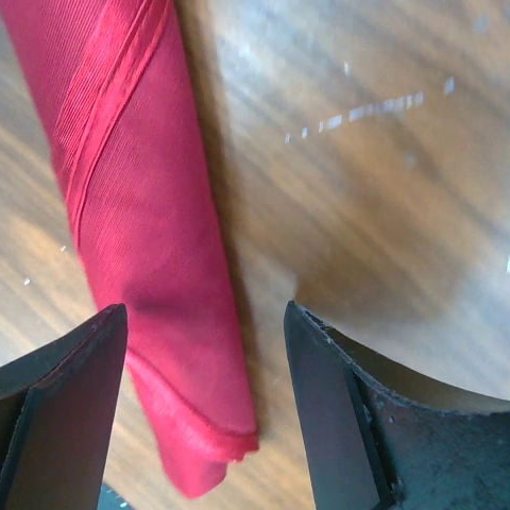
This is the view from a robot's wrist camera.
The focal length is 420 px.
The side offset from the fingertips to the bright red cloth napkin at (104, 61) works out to 3 cm to the left.
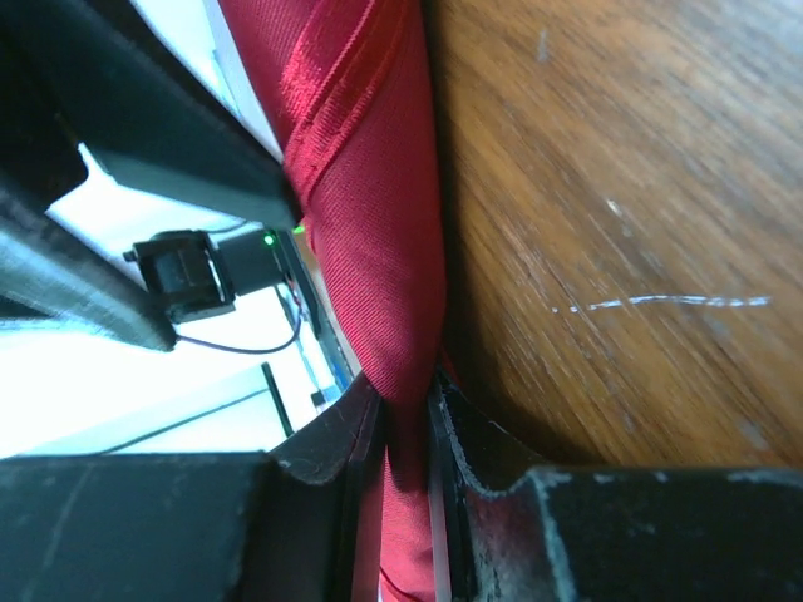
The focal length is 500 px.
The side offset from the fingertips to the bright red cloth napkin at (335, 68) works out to 1 cm to the left.
